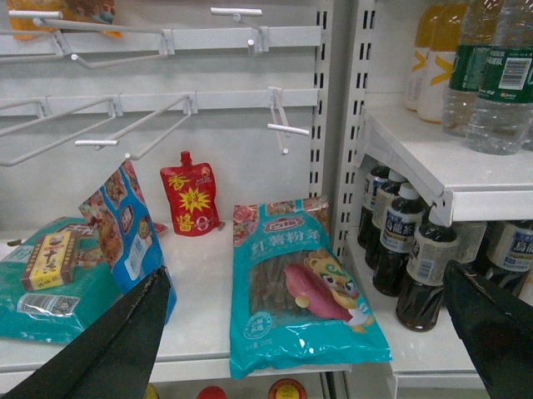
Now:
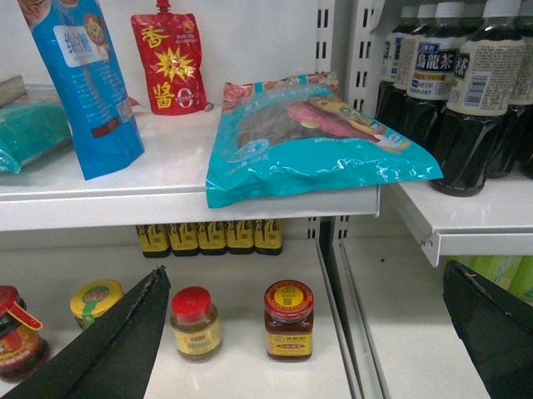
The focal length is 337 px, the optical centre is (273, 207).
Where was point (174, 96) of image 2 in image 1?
[193, 223]
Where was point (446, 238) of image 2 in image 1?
[402, 379]
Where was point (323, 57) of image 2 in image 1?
[315, 182]
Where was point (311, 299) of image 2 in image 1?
[305, 397]
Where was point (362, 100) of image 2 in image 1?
[349, 212]
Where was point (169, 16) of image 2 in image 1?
[190, 167]
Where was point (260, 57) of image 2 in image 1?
[263, 185]
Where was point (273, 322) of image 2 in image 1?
out of view
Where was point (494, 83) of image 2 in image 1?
[436, 268]
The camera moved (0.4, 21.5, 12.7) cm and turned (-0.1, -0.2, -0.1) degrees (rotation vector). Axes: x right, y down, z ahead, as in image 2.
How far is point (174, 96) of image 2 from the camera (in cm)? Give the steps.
Same point in image 1: (193, 223)
Lens distortion: small
With the camera's turn undone = (193, 223) rotated by (0.1, 0.2, 0.1) degrees = (194, 222)
Parallax in y = 222 - 96 = 126 px
Pixels from centre = 222 - 207 = 15 px
Depth = (focal length × move down - pixels from centre × move ahead) / parallax = (337 × 21.5 - 15 × 12.7) / 126 = (7245.5 - 190.5) / 126 = 7055 / 126 = 56.0 cm
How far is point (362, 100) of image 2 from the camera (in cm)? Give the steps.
Same point in image 1: (349, 212)
Lens distortion: small
With the camera's turn undone = (349, 212) rotated by (0.1, 0.2, 0.1) degrees = (350, 212)
Parallax in y = 212 - 100 = 112 px
Pixels from centre = 212 - 207 = 5 px
Depth = (focal length × move down - pixels from centre × move ahead) / parallax = (337 × 21.5 - 5 × 12.7) / 112 = (7245.5 - 63.5) / 112 = 7182 / 112 = 64.1 cm
